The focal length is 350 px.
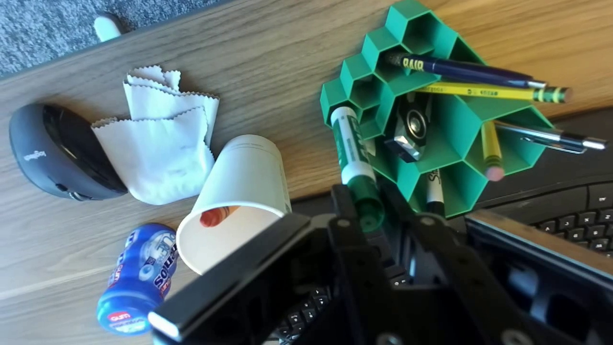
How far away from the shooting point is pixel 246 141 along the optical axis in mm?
304

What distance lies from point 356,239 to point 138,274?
27.5 centimetres

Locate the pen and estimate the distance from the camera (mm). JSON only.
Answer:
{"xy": [352, 144], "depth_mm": 198}

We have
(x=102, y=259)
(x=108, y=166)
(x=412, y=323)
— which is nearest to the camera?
(x=412, y=323)

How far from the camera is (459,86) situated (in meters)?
0.21

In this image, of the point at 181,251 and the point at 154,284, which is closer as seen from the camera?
the point at 181,251

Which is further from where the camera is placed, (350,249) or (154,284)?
(154,284)

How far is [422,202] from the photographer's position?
256 mm

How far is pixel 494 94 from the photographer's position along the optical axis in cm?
18.8

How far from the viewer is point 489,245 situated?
11.6 centimetres

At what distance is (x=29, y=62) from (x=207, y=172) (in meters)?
1.05

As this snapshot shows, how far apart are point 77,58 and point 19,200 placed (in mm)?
175

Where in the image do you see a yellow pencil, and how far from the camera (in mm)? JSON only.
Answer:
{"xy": [479, 91], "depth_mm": 194}

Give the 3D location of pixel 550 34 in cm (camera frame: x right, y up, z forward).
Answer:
(18.7, 10.5, 26.8)

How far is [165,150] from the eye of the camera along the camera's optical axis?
12.10 inches

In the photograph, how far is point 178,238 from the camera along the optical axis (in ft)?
0.78

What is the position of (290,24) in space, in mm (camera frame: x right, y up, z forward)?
(-11, 109, 259)

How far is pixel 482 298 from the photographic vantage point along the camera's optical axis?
81 millimetres

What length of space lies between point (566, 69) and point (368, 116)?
171 mm
